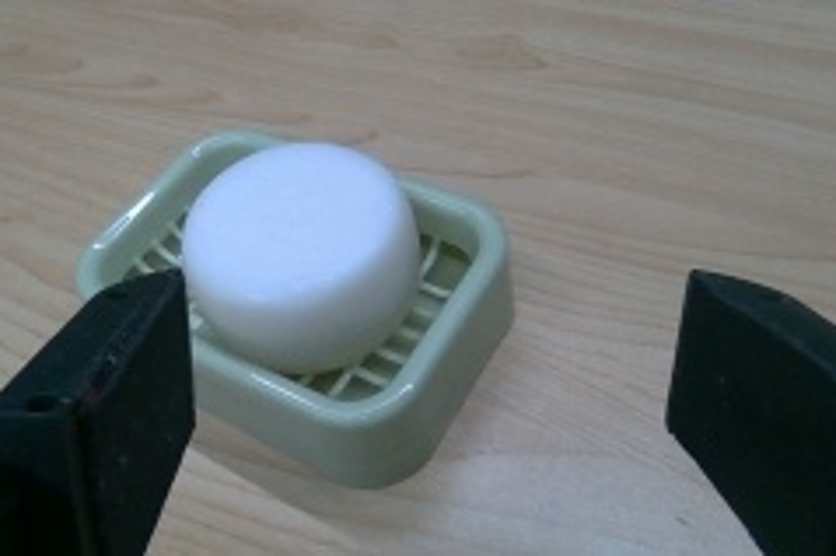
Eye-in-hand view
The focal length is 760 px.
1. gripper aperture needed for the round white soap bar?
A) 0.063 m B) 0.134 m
A
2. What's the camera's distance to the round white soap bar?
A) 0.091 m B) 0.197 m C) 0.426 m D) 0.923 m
B
